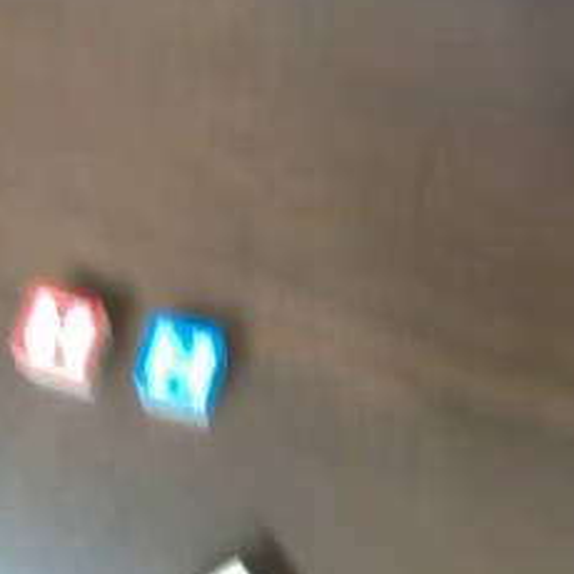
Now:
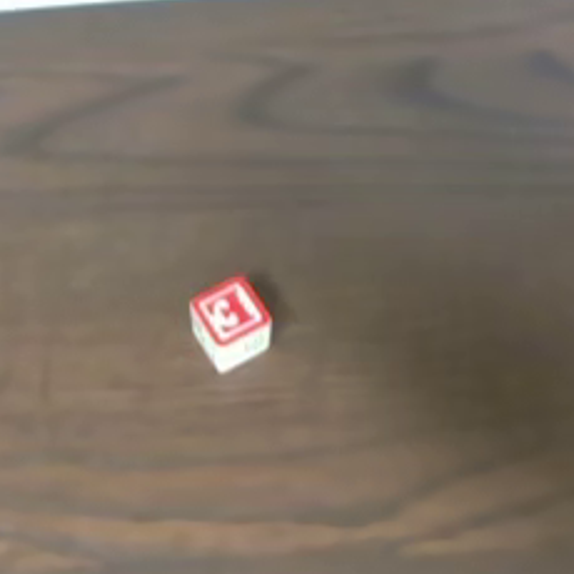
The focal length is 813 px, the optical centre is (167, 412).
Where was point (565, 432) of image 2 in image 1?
out of view
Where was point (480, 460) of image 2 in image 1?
out of view
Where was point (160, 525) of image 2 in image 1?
[517, 379]
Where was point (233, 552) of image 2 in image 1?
out of view
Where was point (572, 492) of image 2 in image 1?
out of view
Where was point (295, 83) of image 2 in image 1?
out of view
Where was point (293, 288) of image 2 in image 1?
out of view
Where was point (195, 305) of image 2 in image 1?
out of view
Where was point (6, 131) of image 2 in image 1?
out of view
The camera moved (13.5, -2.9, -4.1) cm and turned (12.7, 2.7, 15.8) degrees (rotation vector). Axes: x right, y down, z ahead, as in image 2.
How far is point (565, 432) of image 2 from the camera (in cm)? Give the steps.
Match in image 1: out of view, so can't triangulate
Depth by eye ≈ 38.5 cm
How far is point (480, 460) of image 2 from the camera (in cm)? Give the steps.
Match in image 1: out of view, so can't triangulate
Depth by eye ≈ 38.4 cm
